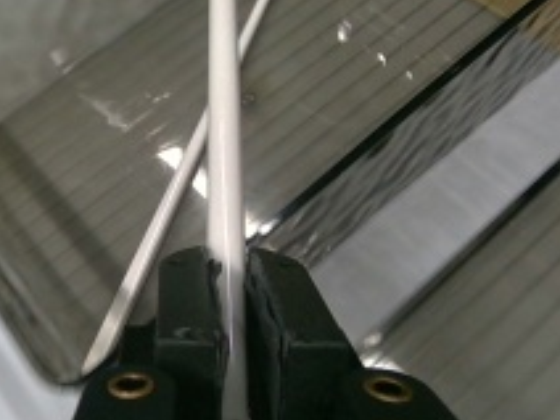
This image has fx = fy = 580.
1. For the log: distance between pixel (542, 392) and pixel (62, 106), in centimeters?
22.4 centimeters
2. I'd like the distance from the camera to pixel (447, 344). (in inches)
8.6 inches
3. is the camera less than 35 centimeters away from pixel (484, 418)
yes
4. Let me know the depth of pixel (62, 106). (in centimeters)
25.8 centimeters
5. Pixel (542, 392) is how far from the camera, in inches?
8.3 inches
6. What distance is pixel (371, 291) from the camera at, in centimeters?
22.5 centimeters
